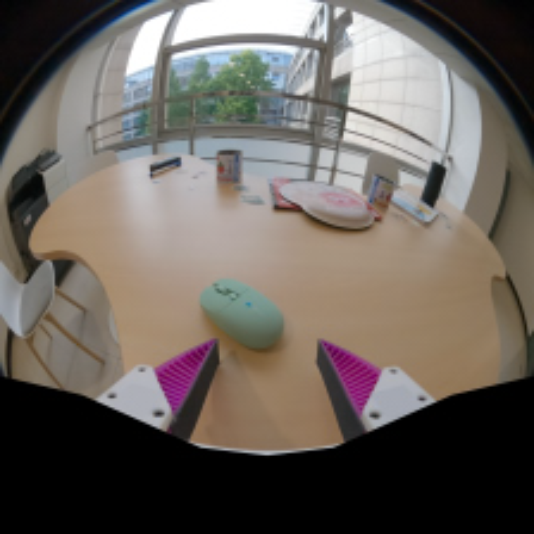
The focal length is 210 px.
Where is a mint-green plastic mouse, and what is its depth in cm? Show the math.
Position in the image: (246, 315)
Opposite edges: (226, 333), (258, 291)
Size in the image = √((258 − 226)² + (333 − 291)²) = 53 px
Real size ≈ 5.5 cm
Distance from the camera = focal length × real size ÷ size in the image = 210 × 5.5 ÷ 53 = 21.8 cm
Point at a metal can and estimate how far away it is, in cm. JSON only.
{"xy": [230, 163], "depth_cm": 48.5}
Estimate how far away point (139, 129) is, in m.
1.449
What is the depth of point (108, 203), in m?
0.428
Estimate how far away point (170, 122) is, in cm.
146.1
